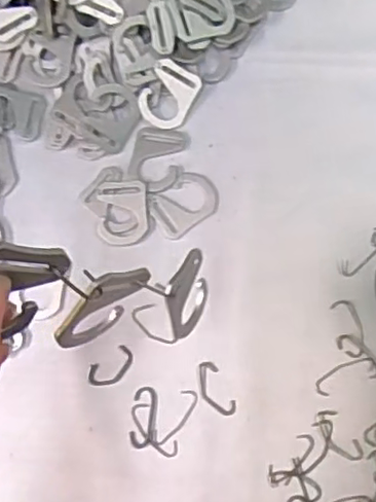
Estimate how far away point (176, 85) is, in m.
0.439
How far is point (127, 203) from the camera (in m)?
0.435
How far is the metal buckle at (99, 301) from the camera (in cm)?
26.4
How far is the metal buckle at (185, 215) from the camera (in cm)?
43.4
